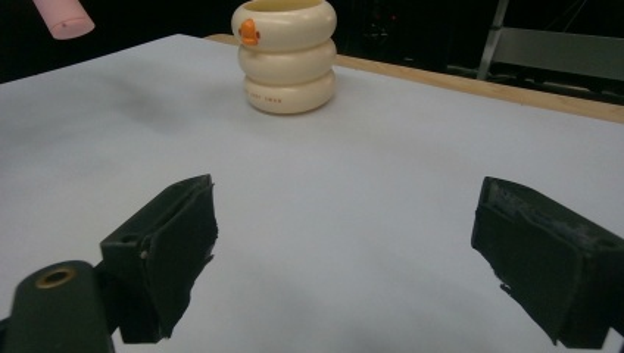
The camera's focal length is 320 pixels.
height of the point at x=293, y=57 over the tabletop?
Its height is 2.4 inches.
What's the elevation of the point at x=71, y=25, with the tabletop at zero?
It's 4.0 inches up.
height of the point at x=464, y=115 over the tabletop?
Its height is 0.0 inches.
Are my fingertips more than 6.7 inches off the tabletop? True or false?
false
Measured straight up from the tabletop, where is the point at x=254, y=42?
Its height is 3.0 inches.
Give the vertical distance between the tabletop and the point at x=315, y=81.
Its height is 1.3 inches.
